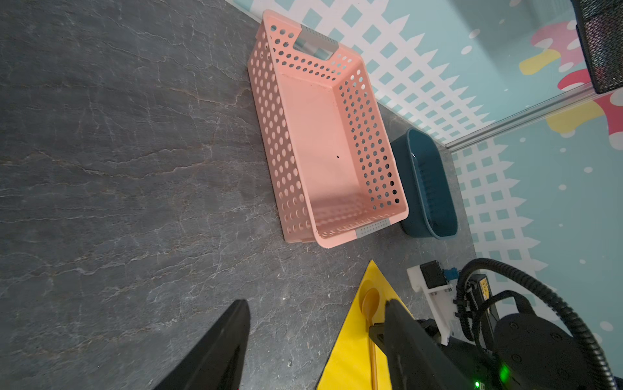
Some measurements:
**the point at column 206, row 152 further than 6 in from cam**
Yes.

**the point at column 299, row 211 further than 22 in from cam**
No.

**the point at column 296, row 325 further than 20 in from cam**
No.

**the point at column 144, row 100 further than 4.9 in from cam**
Yes.

**the point at column 220, row 214 further than 19 in from cam**
No.

**the point at column 136, row 170 further than 20 in from cam**
No.

**Checking: how far is the point at column 377, row 316 from my camera right now? (in inches) A rough figure will do.**
Roughly 14 in.

**Tell me how far it is between the point at column 296, row 325 and the point at column 136, row 170. (in inches) A rough figure will do.**
Roughly 10 in.

